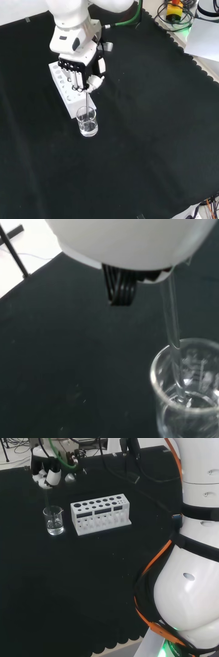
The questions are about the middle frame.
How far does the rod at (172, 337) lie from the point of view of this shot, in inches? 14.6 inches.
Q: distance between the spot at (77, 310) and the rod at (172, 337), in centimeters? It comes to 15.6 centimeters.
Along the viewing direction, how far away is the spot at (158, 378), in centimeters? Maybe 23.5 centimeters.
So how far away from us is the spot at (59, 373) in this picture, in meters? The spot at (59, 373) sits about 0.364 meters away.
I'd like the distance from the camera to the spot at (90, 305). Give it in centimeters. Depth: 44.3 centimeters.
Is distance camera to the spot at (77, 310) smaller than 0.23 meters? No
